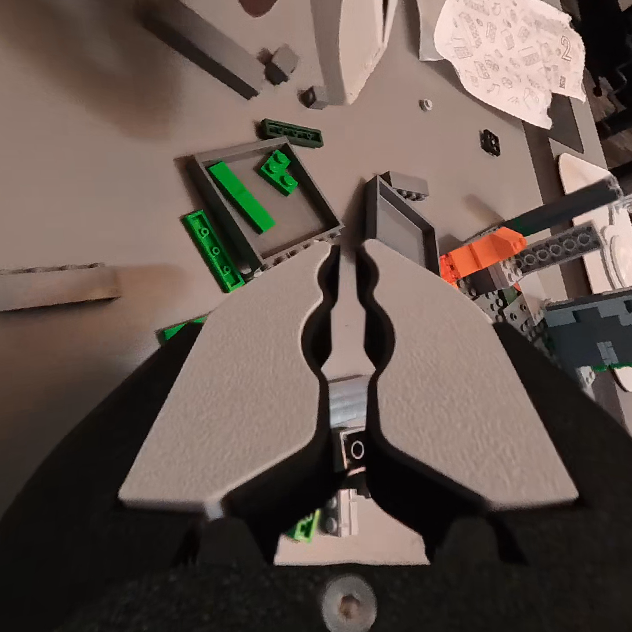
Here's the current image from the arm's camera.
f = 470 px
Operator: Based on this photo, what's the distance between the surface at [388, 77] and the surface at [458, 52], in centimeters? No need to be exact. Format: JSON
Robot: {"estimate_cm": 10}
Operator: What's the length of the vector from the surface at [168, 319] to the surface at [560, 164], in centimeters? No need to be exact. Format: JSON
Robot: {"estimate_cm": 39}
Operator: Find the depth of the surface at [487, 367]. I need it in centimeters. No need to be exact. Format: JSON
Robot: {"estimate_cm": 8}
